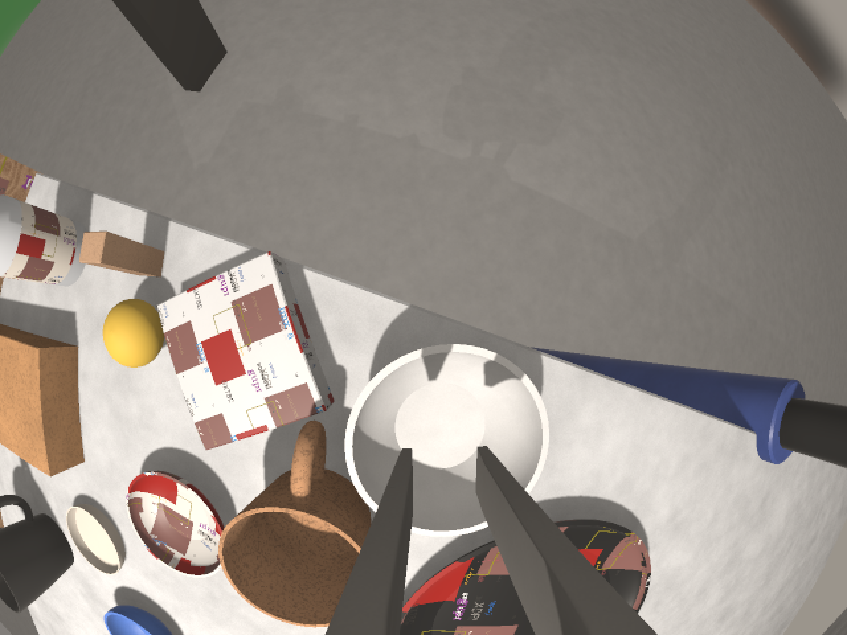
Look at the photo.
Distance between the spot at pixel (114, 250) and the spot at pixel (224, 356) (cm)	9.0 cm
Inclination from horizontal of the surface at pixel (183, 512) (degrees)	0°
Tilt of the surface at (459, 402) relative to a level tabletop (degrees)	0°
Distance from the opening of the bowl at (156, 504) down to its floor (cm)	1.9 cm
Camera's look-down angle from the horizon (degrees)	85°
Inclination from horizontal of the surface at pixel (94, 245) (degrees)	1°
